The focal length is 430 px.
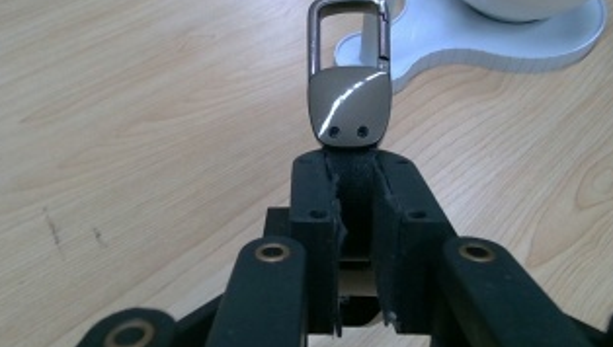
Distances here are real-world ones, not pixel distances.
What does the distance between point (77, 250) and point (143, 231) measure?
0.038m

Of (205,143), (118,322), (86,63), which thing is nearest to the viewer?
(118,322)

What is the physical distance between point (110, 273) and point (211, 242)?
0.057m

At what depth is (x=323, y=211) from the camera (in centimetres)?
8.2

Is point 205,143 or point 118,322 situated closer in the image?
point 118,322

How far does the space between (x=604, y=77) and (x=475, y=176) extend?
0.152 m

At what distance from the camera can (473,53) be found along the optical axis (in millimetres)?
321

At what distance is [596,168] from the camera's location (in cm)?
27.6

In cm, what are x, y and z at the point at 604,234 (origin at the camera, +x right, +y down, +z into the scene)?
(17.6, 3.6, 24.9)

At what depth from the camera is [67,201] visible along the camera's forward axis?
0.857 feet

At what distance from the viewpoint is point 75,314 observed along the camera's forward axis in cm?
22.4

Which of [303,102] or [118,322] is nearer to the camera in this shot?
[118,322]

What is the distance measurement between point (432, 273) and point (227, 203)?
0.639ft

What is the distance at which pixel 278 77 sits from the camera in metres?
0.320

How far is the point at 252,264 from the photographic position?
0.232 ft

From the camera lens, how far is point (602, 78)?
321mm

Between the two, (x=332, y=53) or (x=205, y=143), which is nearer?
(x=205, y=143)

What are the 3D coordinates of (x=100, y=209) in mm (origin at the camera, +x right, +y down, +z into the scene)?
(-125, 22, 258)

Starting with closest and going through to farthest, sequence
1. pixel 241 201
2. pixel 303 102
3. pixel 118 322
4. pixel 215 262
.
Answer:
pixel 118 322 → pixel 215 262 → pixel 241 201 → pixel 303 102

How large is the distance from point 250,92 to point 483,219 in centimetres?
18.0

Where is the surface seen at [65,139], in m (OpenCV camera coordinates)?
(-0.165, -0.023, 0.288)

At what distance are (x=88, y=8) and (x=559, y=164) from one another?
15.55 inches

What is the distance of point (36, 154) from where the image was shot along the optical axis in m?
0.280
